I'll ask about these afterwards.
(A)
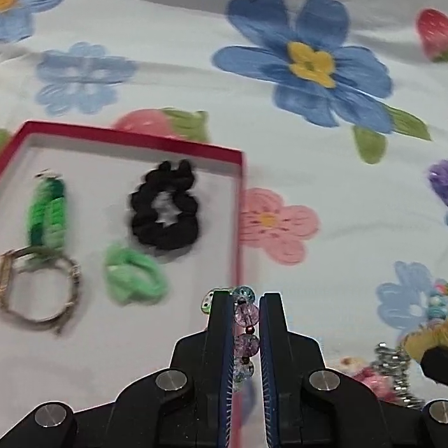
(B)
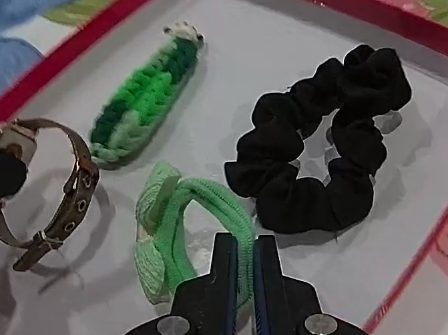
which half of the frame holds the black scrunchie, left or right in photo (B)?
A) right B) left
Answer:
A) right
